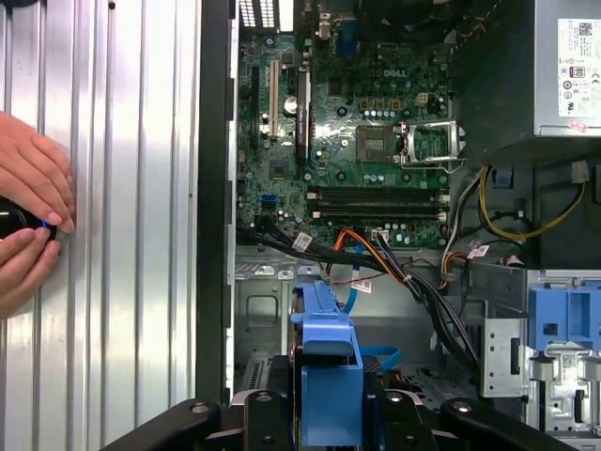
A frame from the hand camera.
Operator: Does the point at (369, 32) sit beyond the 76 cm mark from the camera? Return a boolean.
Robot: False
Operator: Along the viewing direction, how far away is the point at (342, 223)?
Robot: Roughly 42.0 cm.
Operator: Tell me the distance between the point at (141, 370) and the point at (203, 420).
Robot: Roughly 39.4 cm.
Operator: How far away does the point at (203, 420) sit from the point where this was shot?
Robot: Roughly 10.0 cm.
